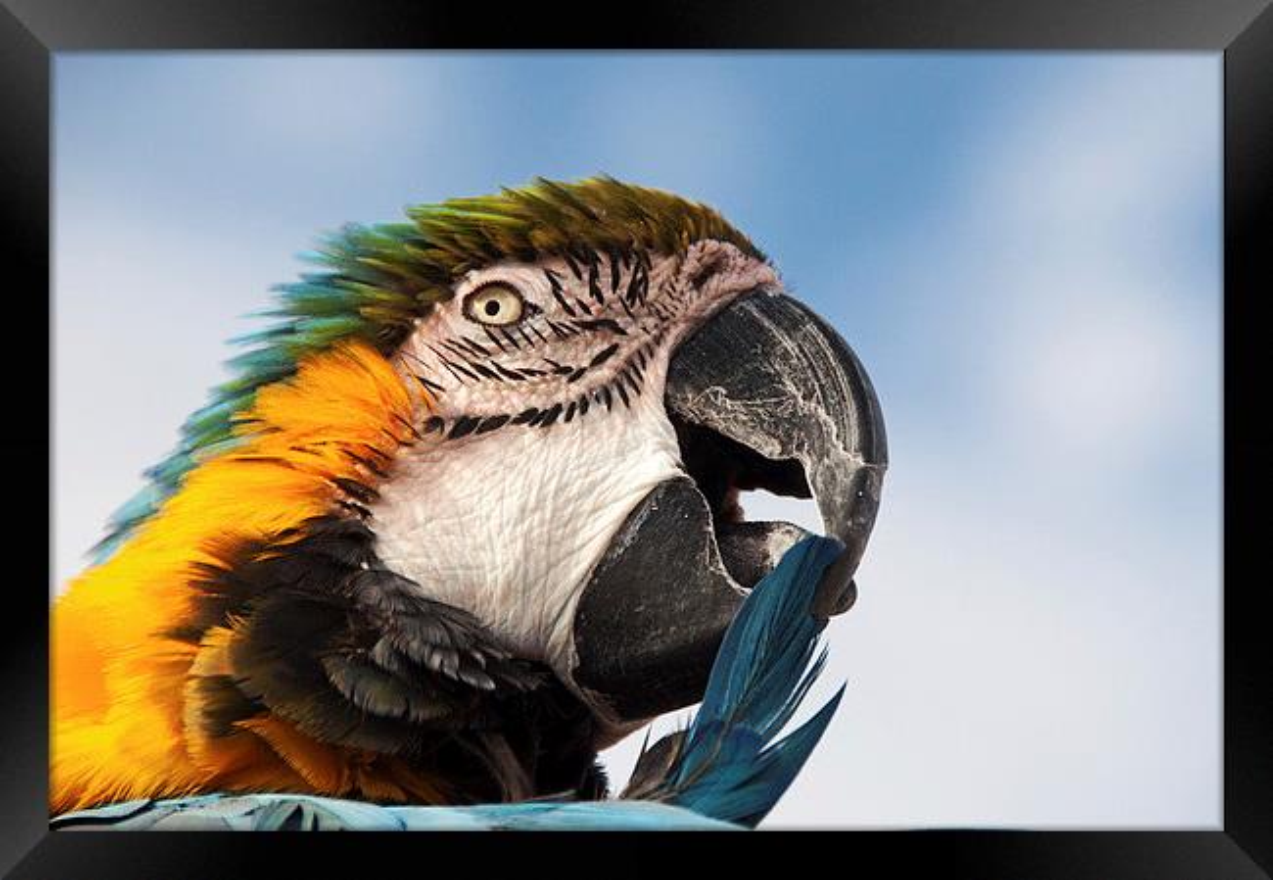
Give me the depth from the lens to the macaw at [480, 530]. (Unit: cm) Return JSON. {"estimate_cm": 34.1}
